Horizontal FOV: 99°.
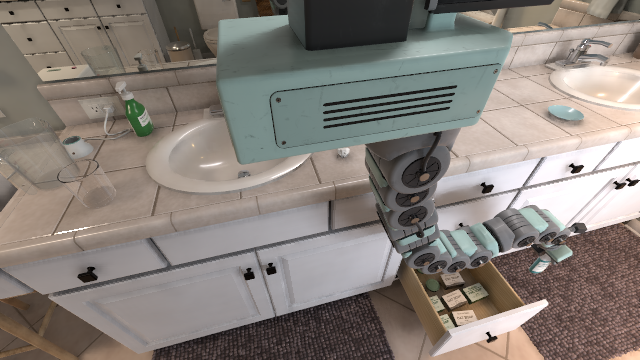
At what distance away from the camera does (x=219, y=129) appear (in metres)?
0.946

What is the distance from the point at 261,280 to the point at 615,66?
176.2 cm

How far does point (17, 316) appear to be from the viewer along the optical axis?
1260mm

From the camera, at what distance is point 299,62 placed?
0.796 feet

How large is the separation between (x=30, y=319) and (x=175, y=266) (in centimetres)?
110.1

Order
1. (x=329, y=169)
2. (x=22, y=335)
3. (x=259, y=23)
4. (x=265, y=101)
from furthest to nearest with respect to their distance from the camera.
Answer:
1. (x=22, y=335)
2. (x=329, y=169)
3. (x=259, y=23)
4. (x=265, y=101)

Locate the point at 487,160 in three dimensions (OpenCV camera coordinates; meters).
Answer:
(0.483, -0.056, 0.787)

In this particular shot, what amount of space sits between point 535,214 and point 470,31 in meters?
0.620

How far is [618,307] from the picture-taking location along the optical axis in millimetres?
1252

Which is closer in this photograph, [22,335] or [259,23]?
[259,23]

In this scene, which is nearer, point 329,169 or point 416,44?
point 416,44

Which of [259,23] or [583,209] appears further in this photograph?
[583,209]

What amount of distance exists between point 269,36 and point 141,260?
0.682m

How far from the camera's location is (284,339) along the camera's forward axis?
1.172m

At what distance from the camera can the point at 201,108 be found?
3.315ft

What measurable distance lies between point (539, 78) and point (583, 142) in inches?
18.26

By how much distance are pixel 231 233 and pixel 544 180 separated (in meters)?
1.068

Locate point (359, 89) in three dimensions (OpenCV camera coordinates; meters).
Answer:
(0.037, -0.084, 0.252)

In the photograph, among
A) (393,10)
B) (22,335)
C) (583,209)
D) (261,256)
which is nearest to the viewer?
(393,10)

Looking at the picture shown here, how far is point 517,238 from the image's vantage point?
68.0cm

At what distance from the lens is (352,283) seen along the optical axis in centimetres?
112.8

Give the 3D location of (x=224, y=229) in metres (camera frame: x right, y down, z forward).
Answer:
(-0.248, 0.129, 0.710)

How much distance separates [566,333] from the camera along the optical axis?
3.858ft
